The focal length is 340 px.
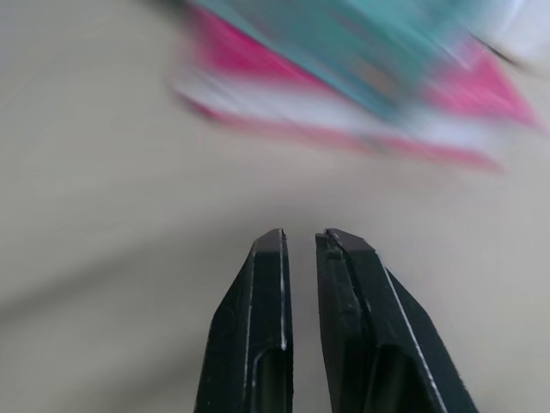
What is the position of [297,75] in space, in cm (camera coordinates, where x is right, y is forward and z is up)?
(1.3, 15.0, 5.8)

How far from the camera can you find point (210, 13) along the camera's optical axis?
0.142 m

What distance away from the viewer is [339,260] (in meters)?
0.073

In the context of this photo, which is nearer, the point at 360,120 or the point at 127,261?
the point at 127,261

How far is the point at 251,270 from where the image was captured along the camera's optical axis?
6.9cm

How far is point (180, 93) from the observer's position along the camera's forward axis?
0.484 feet

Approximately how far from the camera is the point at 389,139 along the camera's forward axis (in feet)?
0.529

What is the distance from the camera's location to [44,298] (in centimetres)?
8.9

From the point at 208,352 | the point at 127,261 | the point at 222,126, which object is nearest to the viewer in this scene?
the point at 208,352

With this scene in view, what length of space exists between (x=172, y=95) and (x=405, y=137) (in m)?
0.111

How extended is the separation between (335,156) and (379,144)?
0.025 m

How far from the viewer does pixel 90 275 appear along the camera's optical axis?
0.306 feet

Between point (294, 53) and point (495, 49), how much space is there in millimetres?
195

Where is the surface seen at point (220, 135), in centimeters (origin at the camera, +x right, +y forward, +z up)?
(-2.0, 14.0, 3.0)

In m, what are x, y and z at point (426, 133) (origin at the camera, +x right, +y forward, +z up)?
(0.078, 0.167, 0.036)

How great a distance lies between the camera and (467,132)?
17.5 centimetres

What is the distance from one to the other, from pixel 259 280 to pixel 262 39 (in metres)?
0.117

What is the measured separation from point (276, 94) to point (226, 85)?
2.2 centimetres

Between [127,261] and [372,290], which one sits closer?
[372,290]

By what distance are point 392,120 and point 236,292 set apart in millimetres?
132

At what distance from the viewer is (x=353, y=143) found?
0.510 ft

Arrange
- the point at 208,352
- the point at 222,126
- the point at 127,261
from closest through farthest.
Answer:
1. the point at 208,352
2. the point at 127,261
3. the point at 222,126

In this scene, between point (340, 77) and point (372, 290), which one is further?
point (340, 77)
